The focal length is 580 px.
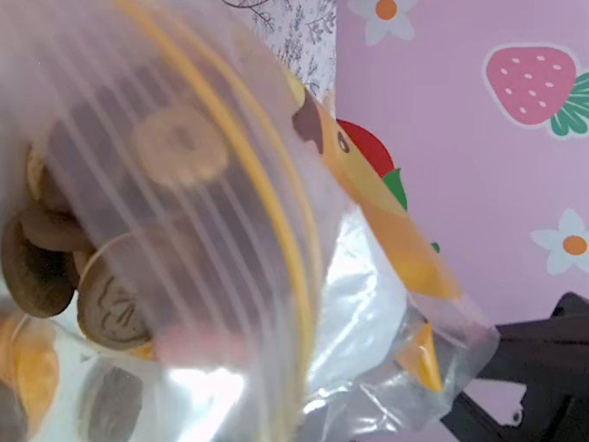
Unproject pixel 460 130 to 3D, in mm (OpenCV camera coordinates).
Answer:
(146, -79, 539)

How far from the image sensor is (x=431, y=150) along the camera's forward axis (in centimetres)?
55.8

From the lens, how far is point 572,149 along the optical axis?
515mm

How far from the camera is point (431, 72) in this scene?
52.2 centimetres

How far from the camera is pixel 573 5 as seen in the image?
0.459 meters

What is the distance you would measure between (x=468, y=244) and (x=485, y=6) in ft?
0.706

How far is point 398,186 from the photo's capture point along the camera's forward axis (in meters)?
0.589

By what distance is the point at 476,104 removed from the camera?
52.3 centimetres

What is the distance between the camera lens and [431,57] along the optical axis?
0.516m

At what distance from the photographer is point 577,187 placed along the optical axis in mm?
529

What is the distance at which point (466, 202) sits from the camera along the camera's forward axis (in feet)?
1.878

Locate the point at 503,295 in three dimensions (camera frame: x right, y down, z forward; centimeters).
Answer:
(19.6, 6.2, 60.6)

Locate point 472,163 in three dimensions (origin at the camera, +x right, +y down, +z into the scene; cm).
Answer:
(15.9, -5.2, 55.0)
